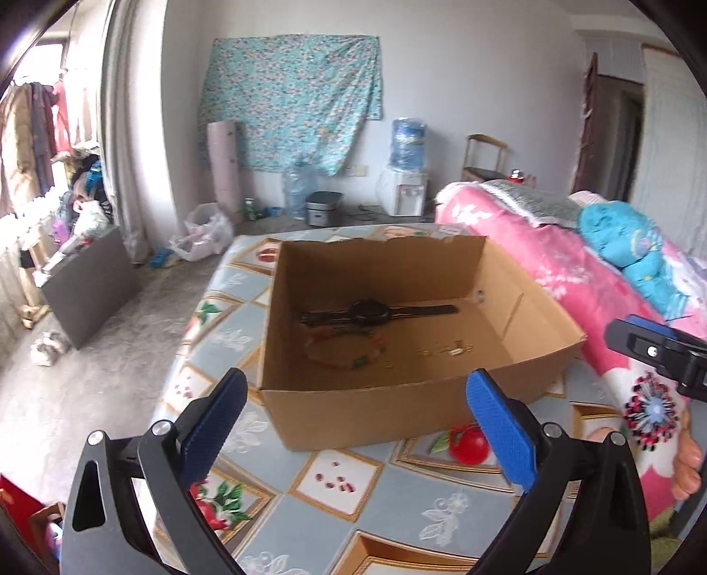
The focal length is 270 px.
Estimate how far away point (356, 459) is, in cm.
22.3
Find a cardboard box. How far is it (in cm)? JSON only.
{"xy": [524, 338], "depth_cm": 29.2}
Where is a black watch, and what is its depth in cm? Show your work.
Location: (366, 312)
Edges: (305, 312), (457, 312)
Size in pixels = 457 - 305 = 152 px
Physical size: about 22.4 cm
Distance = focal length * physical size / size in pixels = 270 * 22.4 / 152 = 39.8 cm
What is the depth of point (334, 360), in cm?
31.3
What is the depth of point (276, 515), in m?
0.172
